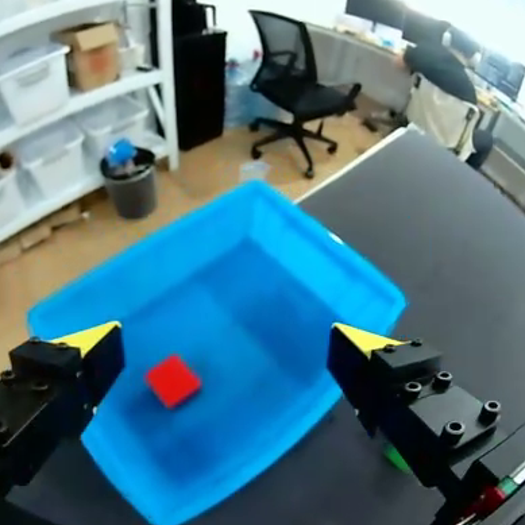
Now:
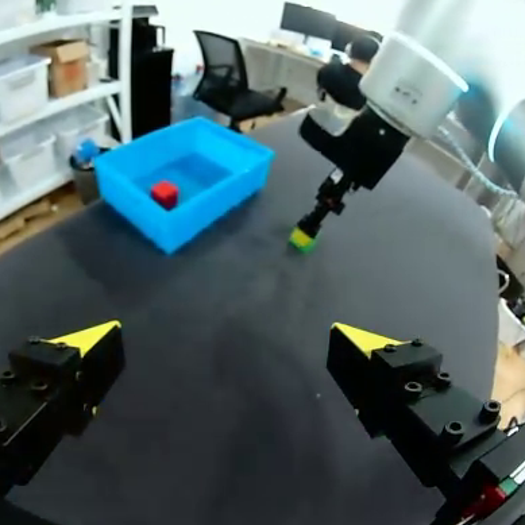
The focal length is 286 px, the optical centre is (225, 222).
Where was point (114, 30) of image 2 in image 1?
[152, 10]
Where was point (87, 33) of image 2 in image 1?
[121, 13]
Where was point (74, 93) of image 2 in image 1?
[104, 86]
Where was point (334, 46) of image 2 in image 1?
[405, 36]
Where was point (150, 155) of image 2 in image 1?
[154, 269]
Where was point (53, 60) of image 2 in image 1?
[72, 48]
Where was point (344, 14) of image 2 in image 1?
[414, 1]
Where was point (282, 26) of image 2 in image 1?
[347, 11]
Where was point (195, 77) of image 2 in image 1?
[252, 65]
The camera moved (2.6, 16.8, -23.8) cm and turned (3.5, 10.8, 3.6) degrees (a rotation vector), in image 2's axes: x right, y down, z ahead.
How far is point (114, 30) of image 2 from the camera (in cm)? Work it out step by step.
Same point in image 1: (152, 10)
Lens distortion: too large to triangulate
Depth by eye: about 137.5 cm
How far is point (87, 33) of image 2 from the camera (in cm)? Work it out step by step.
Same point in image 1: (121, 13)
Lens distortion: too large to triangulate
Depth by eye: about 132.9 cm
